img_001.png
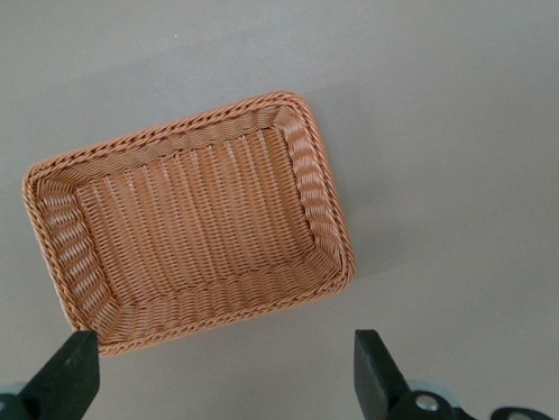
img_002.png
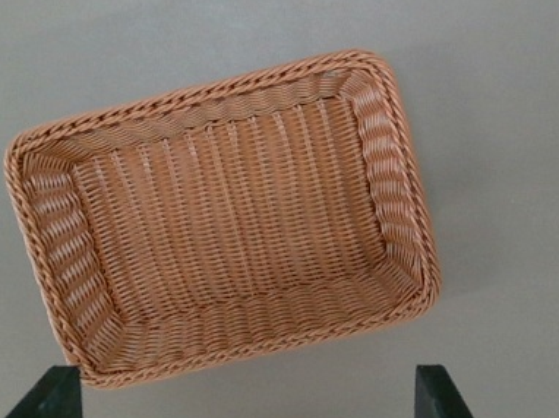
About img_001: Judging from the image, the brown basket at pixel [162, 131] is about 0.343 m long.
